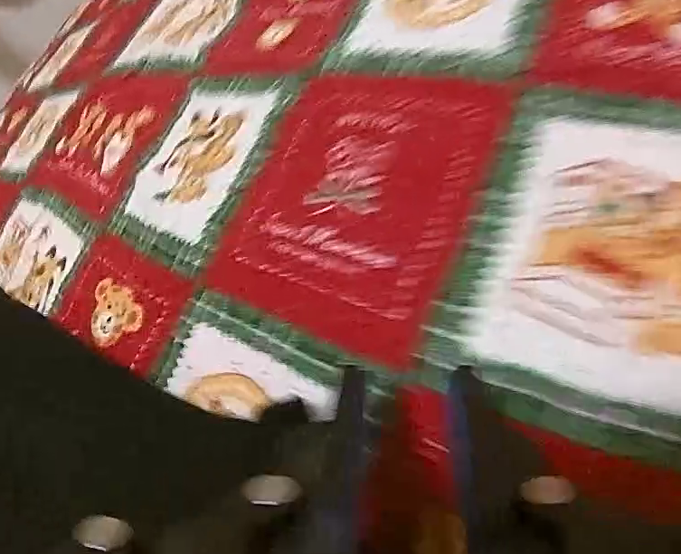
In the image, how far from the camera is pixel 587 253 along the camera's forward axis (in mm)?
131

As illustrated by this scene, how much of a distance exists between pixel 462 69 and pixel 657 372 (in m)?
0.123

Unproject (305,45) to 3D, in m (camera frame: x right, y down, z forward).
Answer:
(-0.018, -0.108, 0.246)

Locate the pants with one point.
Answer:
(33, 428)

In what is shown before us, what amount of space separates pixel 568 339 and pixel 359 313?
6.2 centimetres

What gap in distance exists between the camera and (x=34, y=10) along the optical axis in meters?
1.154

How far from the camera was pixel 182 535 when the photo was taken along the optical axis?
0.250 ft

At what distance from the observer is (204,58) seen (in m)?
0.301

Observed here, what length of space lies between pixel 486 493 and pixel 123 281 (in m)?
0.204

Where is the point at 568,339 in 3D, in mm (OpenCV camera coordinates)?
(54, 16, 125)

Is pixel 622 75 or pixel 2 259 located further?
pixel 2 259

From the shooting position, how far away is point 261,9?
29.3 centimetres

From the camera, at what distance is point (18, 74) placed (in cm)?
118.3

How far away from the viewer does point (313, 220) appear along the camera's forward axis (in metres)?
0.190

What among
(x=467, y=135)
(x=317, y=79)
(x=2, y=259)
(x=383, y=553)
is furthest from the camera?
(x=2, y=259)

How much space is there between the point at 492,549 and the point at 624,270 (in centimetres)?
8.2

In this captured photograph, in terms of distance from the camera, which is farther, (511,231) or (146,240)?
(146,240)

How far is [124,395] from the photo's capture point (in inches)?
7.67
